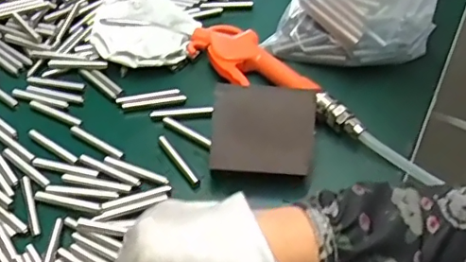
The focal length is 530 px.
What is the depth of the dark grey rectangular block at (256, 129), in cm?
40.1
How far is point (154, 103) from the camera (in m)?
0.477
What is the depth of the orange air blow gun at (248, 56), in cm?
50.1
